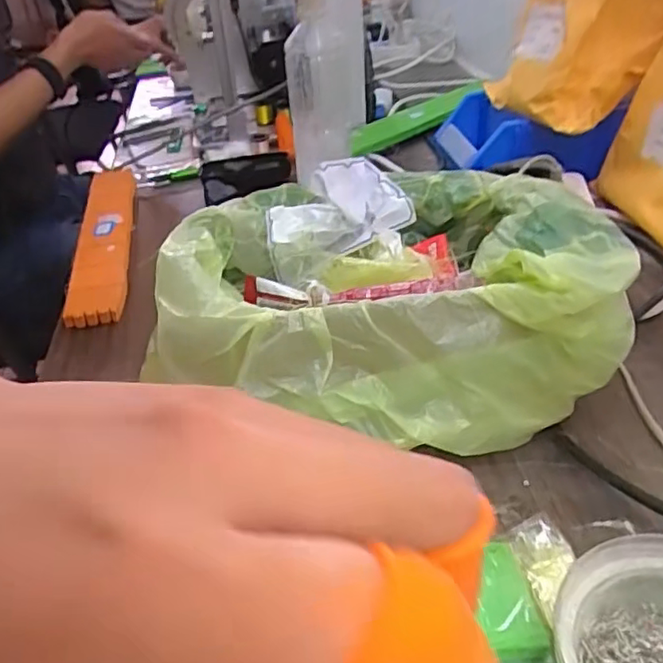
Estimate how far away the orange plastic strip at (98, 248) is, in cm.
70.8
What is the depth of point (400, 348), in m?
0.353
